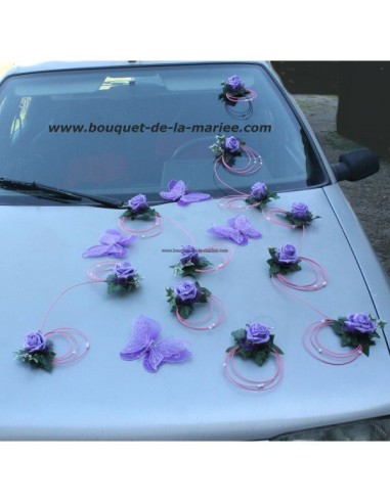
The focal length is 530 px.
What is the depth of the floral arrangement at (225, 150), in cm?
223.4
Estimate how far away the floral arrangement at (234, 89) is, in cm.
245.9
